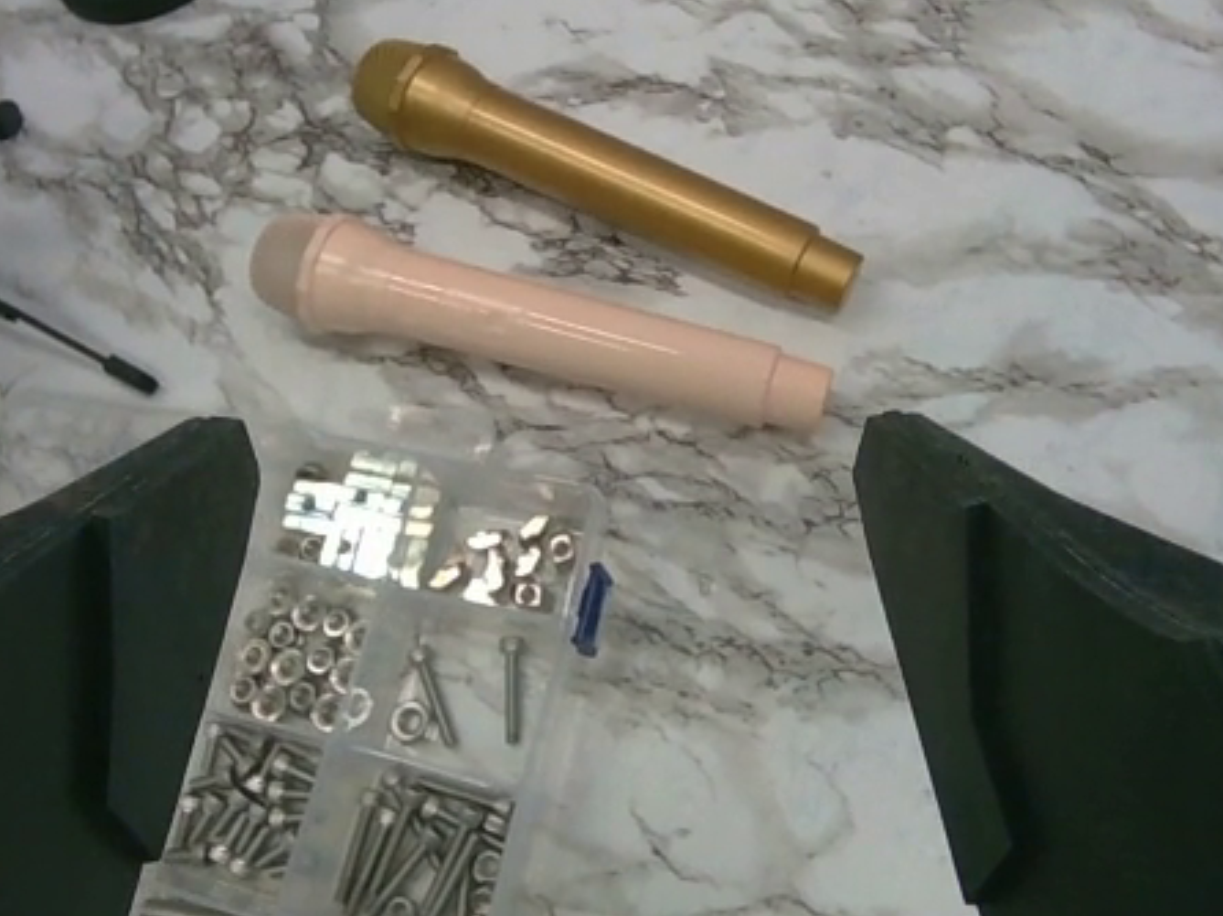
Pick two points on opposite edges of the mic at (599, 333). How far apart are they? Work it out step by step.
Actual size ≈ 22.8 cm
Edge pixels: (254, 258), (828, 383)
Apparent size = sqrt((828 - 254)^2 + (383 - 258)^2) = 587 px
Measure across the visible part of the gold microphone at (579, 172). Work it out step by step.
Actual size ≈ 22.9 cm
Edge pixels: (358, 66), (842, 299)
Apparent size = sqrt((842 - 358)^2 + (299 - 66)^2) = 537 px
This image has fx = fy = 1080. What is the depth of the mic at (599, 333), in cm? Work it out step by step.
Distance = focal length * actual size / apparent size = 1080 * 22.8 / 587 = 41.9 cm
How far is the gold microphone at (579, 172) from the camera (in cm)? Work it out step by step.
Distance = focal length * actual size / apparent size = 1080 * 22.9 / 537 = 46.1 cm
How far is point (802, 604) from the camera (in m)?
0.37
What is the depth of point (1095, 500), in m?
0.37
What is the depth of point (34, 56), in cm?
57.1
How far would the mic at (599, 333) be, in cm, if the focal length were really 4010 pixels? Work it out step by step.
Distance = focal length * actual size / apparent size = 4010 * 22.8 / 587 = 155.8 cm
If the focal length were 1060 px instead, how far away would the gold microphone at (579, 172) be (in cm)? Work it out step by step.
Distance = focal length * actual size / apparent size = 1060 * 22.9 / 537 = 45.2 cm
